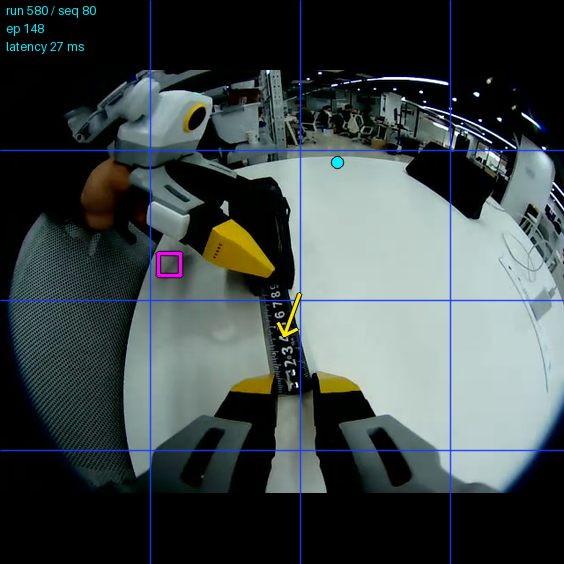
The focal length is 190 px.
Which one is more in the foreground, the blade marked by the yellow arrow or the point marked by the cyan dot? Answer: blade marked by the yellow arrow
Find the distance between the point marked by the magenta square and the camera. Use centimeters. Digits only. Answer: 21.0
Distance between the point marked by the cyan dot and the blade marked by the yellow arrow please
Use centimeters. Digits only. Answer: 44.5
